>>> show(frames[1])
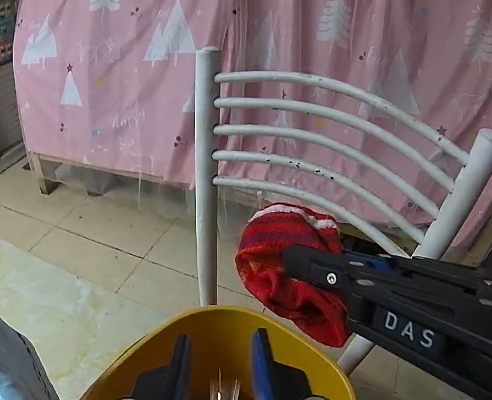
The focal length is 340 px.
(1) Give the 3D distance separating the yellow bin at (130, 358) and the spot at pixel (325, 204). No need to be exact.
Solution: 29 centimeters.
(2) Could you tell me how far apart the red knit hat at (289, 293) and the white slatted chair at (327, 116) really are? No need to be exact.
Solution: 26 centimeters.
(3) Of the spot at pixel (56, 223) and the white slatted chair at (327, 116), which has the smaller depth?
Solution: The white slatted chair at (327, 116).
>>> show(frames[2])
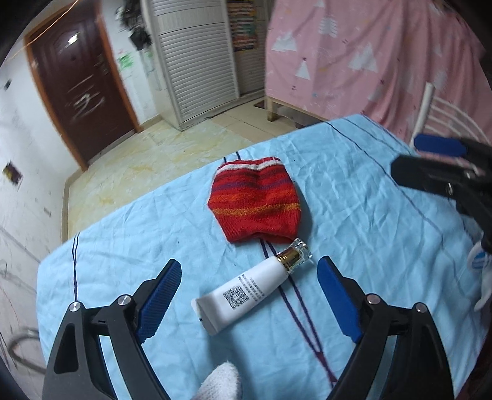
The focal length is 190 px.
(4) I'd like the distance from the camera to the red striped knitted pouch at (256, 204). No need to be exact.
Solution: 15 centimeters.
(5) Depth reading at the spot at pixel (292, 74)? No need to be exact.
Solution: 121 centimeters.
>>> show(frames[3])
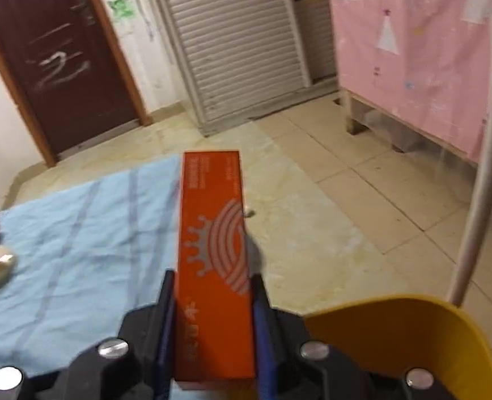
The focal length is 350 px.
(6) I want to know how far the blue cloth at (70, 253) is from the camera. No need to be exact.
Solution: 26 centimeters.
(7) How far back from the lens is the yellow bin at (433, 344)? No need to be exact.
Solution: 29 centimeters.
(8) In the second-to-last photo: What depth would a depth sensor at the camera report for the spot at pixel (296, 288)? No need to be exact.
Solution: 12 centimeters.
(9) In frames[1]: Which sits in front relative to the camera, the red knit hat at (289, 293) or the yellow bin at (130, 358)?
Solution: The red knit hat.
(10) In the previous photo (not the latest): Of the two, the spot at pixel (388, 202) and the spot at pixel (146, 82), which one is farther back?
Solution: The spot at pixel (146, 82).
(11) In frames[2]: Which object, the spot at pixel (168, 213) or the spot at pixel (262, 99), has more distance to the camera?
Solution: The spot at pixel (262, 99).
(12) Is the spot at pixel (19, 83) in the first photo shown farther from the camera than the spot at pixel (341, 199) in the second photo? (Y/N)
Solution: Y.
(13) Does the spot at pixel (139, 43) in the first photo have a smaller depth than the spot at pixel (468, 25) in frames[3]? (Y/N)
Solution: N.
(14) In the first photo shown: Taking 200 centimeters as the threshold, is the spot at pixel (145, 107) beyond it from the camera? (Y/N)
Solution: N.
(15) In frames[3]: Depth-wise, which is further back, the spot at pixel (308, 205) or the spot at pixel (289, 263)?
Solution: The spot at pixel (308, 205).
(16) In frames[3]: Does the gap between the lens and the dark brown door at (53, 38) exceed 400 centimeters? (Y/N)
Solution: N.
